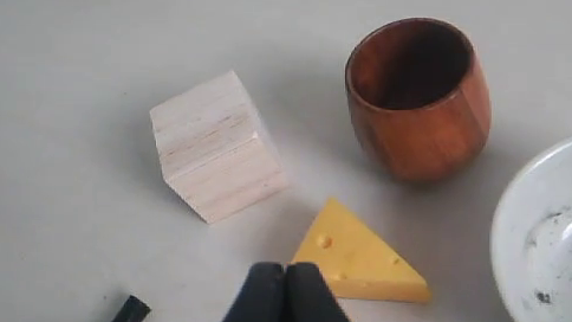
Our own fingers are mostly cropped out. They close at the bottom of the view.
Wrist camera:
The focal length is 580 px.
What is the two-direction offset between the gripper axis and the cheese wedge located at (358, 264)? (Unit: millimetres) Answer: 42 mm right, then 92 mm down.
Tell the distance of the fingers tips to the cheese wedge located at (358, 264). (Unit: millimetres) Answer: Approximately 191 mm.
